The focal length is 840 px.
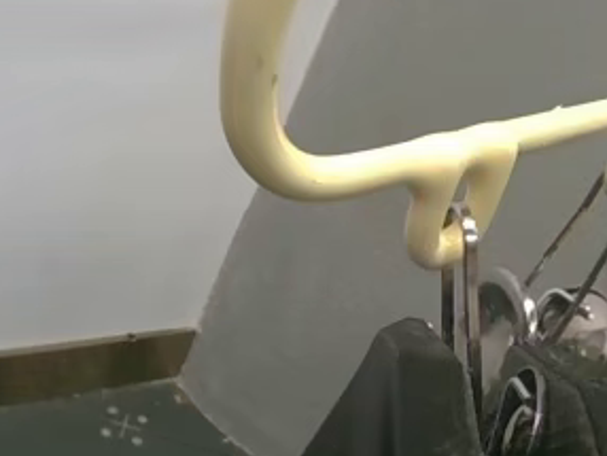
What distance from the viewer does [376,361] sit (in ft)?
0.262

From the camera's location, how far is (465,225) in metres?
0.099

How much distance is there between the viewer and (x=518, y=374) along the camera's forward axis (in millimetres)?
86

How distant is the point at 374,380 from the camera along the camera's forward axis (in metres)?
0.078

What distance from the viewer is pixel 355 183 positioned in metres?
0.091

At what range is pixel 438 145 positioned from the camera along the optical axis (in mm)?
93
